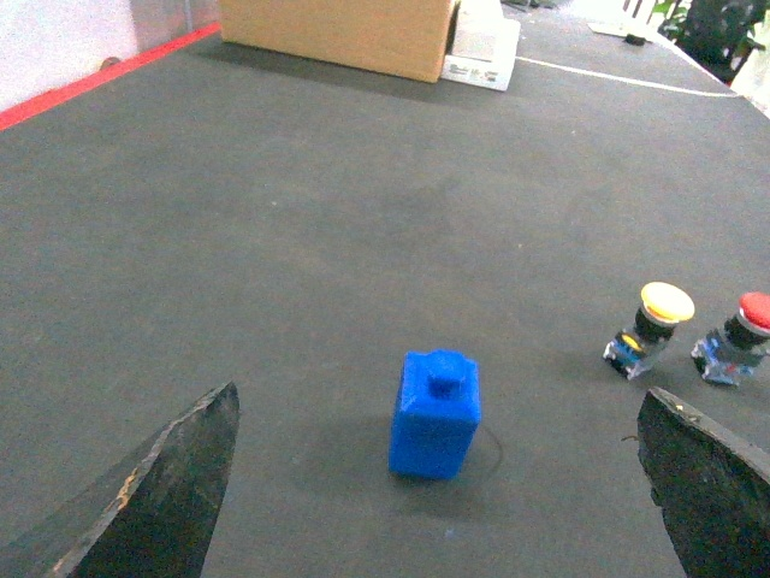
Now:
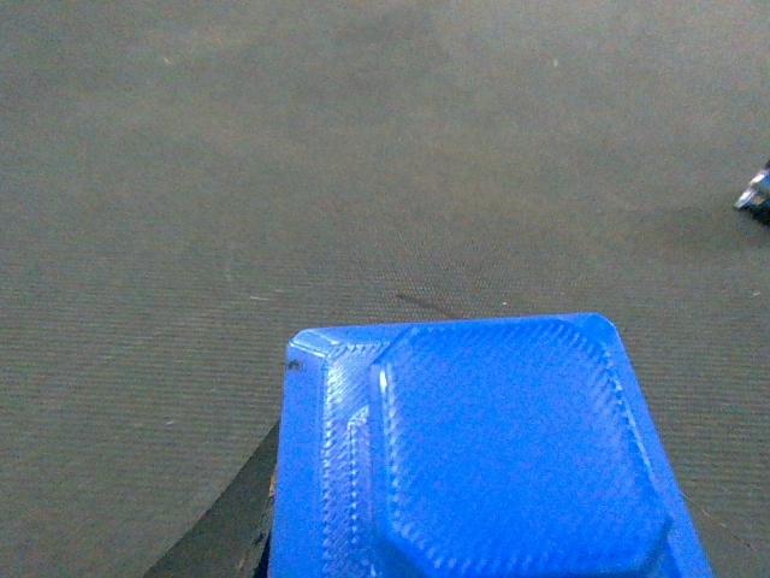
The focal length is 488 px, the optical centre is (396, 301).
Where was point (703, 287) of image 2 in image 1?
[571, 398]
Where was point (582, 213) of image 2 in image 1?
[514, 346]
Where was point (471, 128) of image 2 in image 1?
[458, 282]
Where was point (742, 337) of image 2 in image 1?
[585, 428]
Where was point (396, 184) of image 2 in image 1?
[410, 311]
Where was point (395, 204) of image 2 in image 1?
[408, 323]
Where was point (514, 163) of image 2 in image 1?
[481, 309]
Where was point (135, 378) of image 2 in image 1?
[264, 396]
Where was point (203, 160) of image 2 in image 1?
[298, 277]
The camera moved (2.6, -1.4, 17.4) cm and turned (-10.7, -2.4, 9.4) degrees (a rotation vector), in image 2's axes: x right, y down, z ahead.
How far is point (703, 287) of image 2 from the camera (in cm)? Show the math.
In image 1: (571, 398)
Lens distortion: small
Without the rotation = (571, 398) rotated by (10.7, 2.4, -9.4) degrees = (598, 275)
Shift in x = 598 - 703 = -105 px
Pixels from centre = 598 - 396 = 202 px
Depth = (focal length · move right - pixels from centre · move ahead) / shift = (488 · 2.6 - 202 · 17.4) / (-105) = (1268.8 - 3514.8) / (-105) = -2246 / (-105) = 21.4 cm
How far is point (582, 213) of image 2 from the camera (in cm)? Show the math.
In image 1: (514, 346)
Lens distortion: small
Without the rotation = (514, 346) rotated by (10.7, 2.4, -9.4) degrees = (535, 233)
Shift in x = 535 - 582 = -47 px
Pixels from centre = 535 - 396 = 139 px
Depth = (focal length · move right - pixels from centre · move ahead) / shift = (488 · 2.6 - 139 · 17.4) / (-47) = (1268.8 - 2418.6) / (-47) = -1149.8 / (-47) = 24.5 cm
